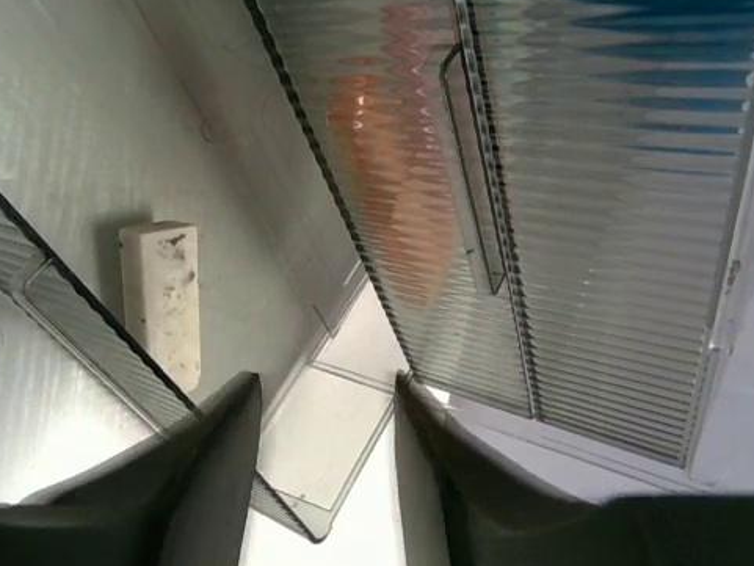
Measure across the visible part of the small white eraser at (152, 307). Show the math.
True span ≈ 2.3 cm
Edge pixels: (122, 308), (197, 306)
Span in pixels = √((197 - 122)² + (308 - 306)²) = 75 px
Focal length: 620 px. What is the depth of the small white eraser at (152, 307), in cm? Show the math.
Distance = focal length × true span / span in pixels = 620 × 2.3 / 75 = 19.0 cm
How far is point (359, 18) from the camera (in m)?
0.12
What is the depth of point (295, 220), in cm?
25.3
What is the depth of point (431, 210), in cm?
16.0
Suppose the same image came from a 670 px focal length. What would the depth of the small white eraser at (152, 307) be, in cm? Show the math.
Distance = focal length × true span / span in pixels = 670 × 2.3 / 75 = 20.5 cm
